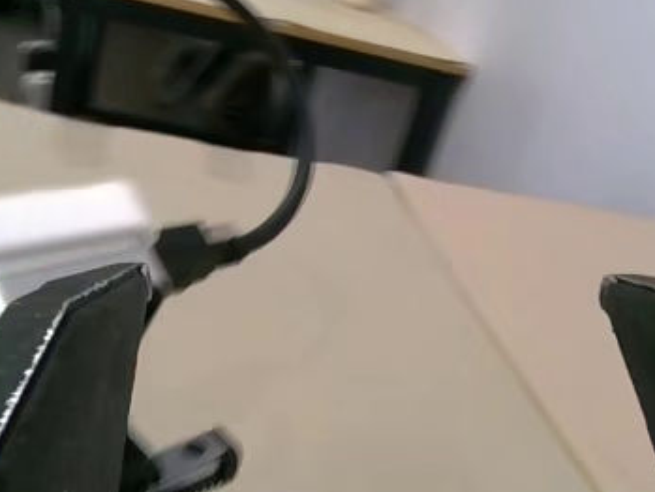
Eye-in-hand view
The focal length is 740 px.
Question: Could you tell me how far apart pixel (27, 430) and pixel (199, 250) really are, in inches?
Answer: Around 5 inches.

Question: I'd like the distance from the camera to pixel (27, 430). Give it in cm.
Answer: Estimated at 6 centimetres.

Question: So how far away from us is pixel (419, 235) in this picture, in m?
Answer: About 0.65 metres from the camera.

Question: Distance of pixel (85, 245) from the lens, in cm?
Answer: 15 centimetres, roughly.

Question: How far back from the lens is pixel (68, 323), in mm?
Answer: The depth is 74 millimetres.

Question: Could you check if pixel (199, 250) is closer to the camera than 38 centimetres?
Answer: Yes.

